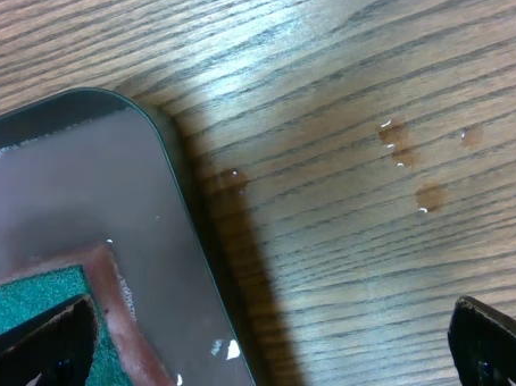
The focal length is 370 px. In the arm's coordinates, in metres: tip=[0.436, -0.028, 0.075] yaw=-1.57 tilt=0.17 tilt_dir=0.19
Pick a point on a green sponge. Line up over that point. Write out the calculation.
Green sponge: pixel (8, 304)
Going straight down, the gripper lands at: (277, 211)
Error right in the image ≈ -0.123 m
Error up in the image ≈ -0.041 m
Image right, in the arm's axes = (cos(yaw), sin(yaw)) = (cos(-1.57), sin(-1.57)) = (0.001, -1.000)
Image up, in the arm's axes = (-sin(yaw), cos(yaw)) = (1.000, 0.001)
Move = error right × image right + error up × image up = -0.123 × (0.001, -1.000) + (-0.041) × (1.000, 0.001) = (-0.041, 0.123) m
Goal = tip + move = (0.436, -0.028) + (-0.041, 0.123) = (0.395, 0.095) m
Length of the move = √((-0.041)² + 0.123²) = 0.130 m
Lined up already (within 0.02 m)? 0.130 ≥ 0.02, so no
